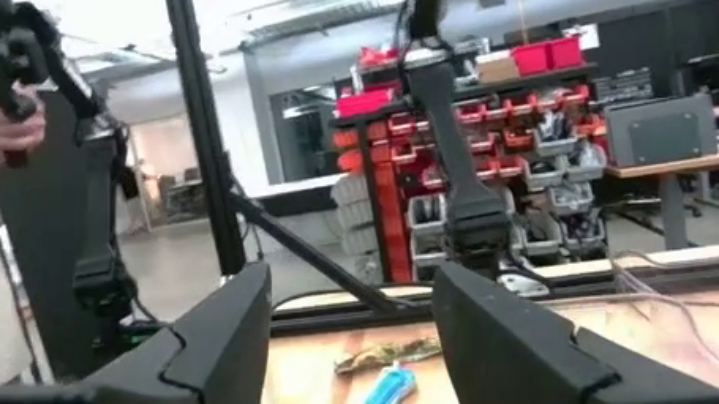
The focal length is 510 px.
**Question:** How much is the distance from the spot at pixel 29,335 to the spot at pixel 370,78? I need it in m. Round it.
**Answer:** 3.30 meters

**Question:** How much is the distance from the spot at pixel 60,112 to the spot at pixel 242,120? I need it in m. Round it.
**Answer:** 2.48 meters

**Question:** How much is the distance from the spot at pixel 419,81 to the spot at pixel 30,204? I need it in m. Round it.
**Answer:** 2.39 meters

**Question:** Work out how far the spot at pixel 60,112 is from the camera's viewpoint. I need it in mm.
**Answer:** 2623 millimeters

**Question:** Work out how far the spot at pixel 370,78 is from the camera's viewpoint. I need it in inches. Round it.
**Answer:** 180 inches

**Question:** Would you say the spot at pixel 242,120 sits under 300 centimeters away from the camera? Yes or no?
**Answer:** no

